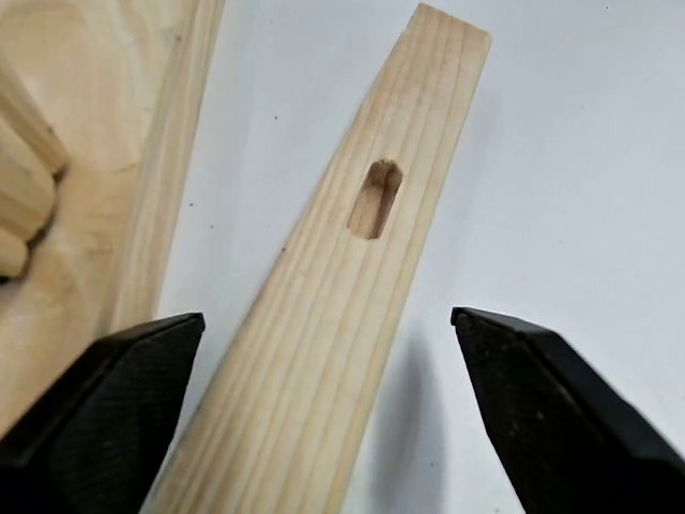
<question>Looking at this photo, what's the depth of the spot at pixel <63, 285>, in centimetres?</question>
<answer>10.9 cm</answer>
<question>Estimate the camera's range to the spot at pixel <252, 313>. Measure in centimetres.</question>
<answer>9.6 cm</answer>
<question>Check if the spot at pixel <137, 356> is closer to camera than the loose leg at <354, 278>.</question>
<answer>yep</answer>
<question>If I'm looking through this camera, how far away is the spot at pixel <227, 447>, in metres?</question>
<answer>0.082 m</answer>
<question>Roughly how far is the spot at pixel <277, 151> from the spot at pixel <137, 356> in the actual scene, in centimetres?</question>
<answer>10.2 cm</answer>
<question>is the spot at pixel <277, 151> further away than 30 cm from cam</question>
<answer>nope</answer>
